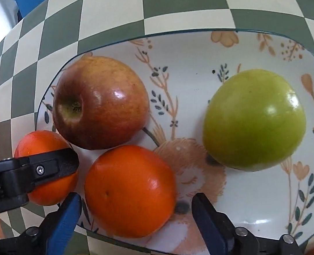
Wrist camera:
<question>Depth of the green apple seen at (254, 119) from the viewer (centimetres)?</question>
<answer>I'd estimate 7.0 centimetres.</answer>
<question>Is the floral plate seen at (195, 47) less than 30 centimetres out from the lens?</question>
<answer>yep</answer>
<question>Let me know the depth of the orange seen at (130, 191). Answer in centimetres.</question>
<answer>Maybe 8.4 centimetres.</answer>
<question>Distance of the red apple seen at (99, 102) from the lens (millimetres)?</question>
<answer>The red apple seen at (99, 102) sits about 88 millimetres away.</answer>
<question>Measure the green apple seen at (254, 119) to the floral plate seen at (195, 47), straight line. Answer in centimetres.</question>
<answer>approx 6.7 centimetres</answer>
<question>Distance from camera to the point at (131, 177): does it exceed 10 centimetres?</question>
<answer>nope</answer>
